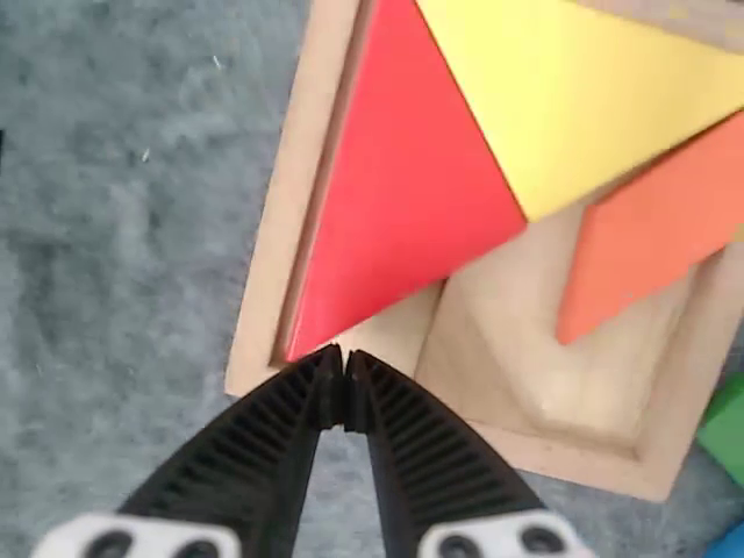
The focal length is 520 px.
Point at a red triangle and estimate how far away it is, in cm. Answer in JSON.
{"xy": [420, 200], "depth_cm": 12.5}
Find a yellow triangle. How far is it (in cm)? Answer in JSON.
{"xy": [579, 92], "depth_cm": 12.2}
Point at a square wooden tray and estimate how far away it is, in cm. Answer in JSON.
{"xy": [600, 412], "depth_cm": 14.4}
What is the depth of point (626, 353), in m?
0.141
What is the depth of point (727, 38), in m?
0.120
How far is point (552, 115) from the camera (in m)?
0.122
